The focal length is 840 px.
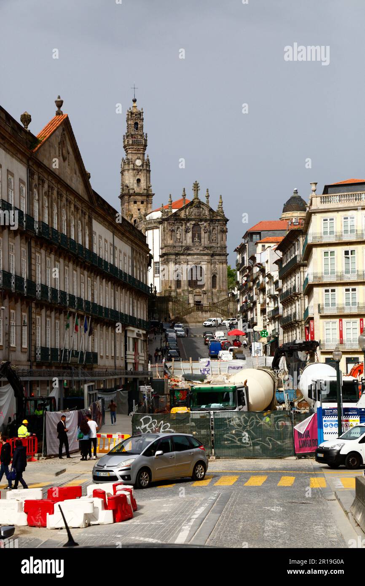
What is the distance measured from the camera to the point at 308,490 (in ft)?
71.5

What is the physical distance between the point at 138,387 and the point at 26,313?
95.9 ft

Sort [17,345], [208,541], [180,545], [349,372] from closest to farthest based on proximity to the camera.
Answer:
[180,545] < [208,541] < [17,345] < [349,372]

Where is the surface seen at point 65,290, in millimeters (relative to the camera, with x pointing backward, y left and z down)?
(-51719, 7213, -143)

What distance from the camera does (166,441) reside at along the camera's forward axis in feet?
77.6

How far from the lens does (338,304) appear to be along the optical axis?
6788 cm

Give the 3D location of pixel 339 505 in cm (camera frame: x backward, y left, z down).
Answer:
(-1905, -356, 482)

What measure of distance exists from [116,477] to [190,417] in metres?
10.1

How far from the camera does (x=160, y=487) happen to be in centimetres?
2303

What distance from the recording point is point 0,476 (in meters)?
22.6

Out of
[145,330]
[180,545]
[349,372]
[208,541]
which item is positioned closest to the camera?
[180,545]

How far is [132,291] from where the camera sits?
75.4 meters

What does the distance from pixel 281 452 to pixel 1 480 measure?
12.1 m

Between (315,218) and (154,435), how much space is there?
154ft

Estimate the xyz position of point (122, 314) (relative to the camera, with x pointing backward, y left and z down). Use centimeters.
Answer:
(-6888, 497, 175)

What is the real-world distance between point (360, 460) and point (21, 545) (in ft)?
51.0

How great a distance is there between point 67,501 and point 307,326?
57.8 meters

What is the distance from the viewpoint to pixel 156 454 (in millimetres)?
23172

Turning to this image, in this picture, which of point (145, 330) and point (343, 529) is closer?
point (343, 529)

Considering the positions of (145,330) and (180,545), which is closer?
(180,545)

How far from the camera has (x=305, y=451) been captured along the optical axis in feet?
105

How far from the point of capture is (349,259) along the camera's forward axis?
6744 cm

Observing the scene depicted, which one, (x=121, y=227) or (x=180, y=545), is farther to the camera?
(x=121, y=227)
